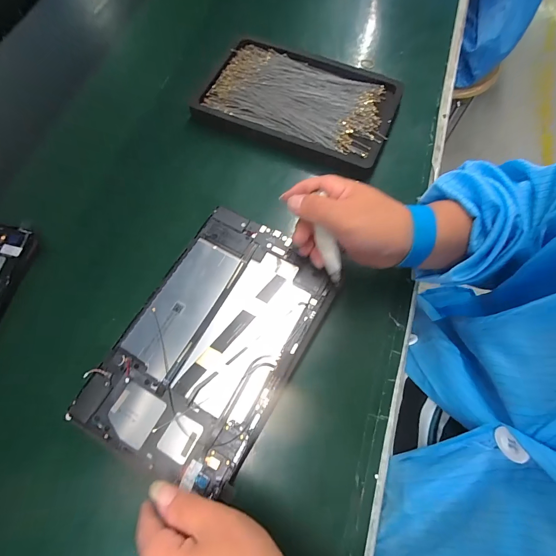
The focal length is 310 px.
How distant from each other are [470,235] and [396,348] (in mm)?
126

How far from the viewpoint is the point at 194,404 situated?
265mm

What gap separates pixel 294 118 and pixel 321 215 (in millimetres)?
202

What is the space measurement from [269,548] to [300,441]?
0.09 metres

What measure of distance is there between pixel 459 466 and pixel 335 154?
0.33 metres

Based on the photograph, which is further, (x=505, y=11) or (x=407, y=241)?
(x=505, y=11)

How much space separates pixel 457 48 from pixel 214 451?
62.4 centimetres

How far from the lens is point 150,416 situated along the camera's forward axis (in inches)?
10.35

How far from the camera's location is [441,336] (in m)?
0.29

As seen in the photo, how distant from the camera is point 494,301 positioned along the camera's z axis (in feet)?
0.87

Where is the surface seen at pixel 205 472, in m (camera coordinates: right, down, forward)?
(-0.058, 0.157, 0.245)

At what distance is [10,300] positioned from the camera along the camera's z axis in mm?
329

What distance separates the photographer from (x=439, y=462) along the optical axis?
222mm

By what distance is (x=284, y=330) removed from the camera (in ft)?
0.95

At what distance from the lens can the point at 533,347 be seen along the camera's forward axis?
191 millimetres

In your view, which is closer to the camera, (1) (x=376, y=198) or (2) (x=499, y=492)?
(2) (x=499, y=492)

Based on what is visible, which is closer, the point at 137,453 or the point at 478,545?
the point at 478,545

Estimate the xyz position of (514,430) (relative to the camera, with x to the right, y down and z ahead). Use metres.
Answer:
(0.139, 0.089, 0.175)

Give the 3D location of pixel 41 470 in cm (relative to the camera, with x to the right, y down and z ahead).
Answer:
(-20.9, 17.0, 27.1)

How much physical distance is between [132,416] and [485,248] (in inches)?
12.77

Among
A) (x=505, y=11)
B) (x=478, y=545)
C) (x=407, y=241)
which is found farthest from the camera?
(x=505, y=11)

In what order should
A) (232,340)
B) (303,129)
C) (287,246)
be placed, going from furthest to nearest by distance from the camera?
(303,129) > (287,246) > (232,340)

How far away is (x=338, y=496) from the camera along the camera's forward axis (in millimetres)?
260
